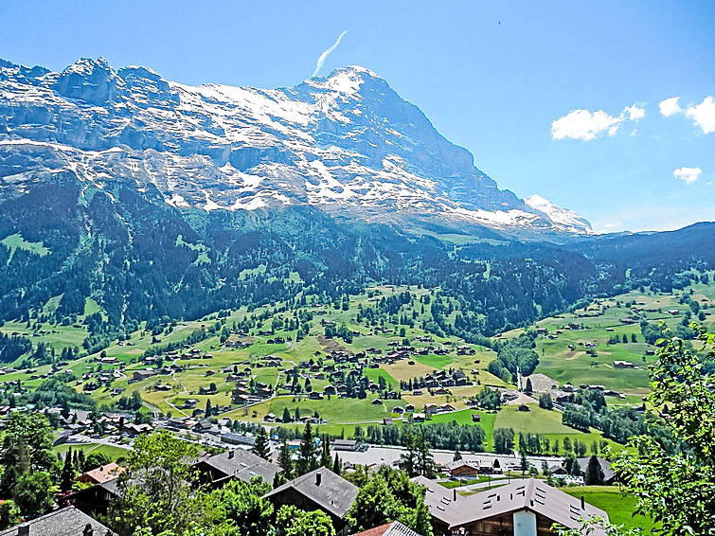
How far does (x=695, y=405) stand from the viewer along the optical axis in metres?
15.6

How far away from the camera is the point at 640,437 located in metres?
17.0

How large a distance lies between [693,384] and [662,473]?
3.01m

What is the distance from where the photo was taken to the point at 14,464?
7894 cm

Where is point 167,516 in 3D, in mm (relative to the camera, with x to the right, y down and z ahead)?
(-12324, 16095, 31891)

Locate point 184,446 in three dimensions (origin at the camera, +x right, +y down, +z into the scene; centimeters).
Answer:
(-1259, 1297, 3578)

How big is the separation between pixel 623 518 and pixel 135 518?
71329mm

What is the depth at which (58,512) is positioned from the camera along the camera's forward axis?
162 ft

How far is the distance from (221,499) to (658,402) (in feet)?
145

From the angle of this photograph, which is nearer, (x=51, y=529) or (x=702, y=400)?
(x=702, y=400)

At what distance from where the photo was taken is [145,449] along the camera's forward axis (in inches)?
1323

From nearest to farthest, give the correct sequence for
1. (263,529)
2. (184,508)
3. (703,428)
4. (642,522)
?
(703,428)
(184,508)
(263,529)
(642,522)

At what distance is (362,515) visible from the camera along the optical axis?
4678cm

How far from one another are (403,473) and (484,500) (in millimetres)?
19554

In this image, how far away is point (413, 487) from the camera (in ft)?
188

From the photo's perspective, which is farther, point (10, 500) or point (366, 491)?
point (10, 500)

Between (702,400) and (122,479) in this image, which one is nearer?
(702,400)

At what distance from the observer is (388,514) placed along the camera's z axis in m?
46.1

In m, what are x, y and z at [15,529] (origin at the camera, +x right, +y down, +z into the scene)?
(-31.32, 23.99, 45.12)

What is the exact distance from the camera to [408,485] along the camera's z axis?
186 feet

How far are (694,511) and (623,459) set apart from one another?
2367 mm

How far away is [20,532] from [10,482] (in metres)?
40.9

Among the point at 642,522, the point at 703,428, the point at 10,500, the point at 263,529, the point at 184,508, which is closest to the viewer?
the point at 703,428
